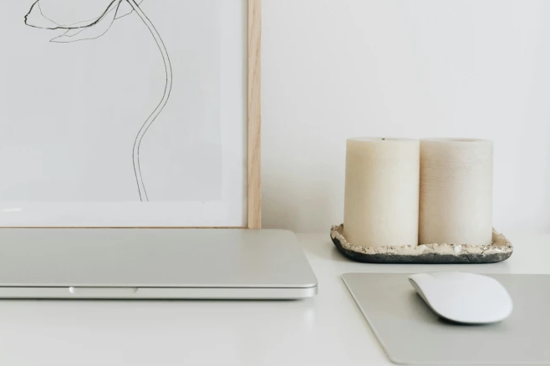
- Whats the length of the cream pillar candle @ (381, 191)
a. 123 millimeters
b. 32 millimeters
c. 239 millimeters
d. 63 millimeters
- a. 123 millimeters
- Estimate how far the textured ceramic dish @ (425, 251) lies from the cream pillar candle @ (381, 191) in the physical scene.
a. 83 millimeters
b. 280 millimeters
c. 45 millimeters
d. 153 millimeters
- a. 83 millimeters
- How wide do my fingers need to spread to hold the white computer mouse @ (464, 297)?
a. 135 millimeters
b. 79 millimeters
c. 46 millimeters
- c. 46 millimeters
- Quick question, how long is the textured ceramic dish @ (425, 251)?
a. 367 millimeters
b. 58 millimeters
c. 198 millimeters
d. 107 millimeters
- c. 198 millimeters
